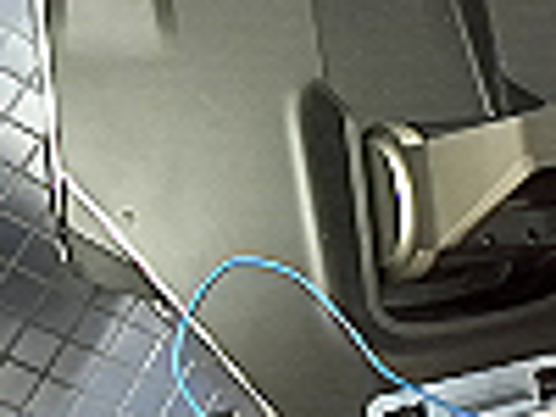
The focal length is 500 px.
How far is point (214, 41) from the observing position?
43.4cm

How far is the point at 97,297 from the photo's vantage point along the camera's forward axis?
26.23 inches

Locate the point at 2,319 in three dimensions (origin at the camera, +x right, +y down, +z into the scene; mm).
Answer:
(-346, 141, 636)

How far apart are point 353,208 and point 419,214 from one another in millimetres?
59

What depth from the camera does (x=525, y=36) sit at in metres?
0.521

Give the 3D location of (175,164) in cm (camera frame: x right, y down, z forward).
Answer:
(-8.1, -3.5, 40.3)

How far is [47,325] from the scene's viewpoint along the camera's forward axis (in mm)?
649

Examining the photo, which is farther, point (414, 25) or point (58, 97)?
point (414, 25)

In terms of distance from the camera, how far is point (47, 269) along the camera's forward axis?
656 mm

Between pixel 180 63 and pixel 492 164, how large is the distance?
263 mm

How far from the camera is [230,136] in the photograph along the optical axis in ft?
1.370

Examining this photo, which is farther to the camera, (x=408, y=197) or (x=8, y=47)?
(x=8, y=47)

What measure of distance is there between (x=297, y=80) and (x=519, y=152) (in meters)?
0.220

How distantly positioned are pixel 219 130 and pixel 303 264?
12.9cm

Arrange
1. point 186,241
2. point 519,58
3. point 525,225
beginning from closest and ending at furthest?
point 525,225 → point 186,241 → point 519,58

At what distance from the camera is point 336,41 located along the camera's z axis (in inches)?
19.70

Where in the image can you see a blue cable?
(241, 264)

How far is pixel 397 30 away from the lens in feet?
1.709
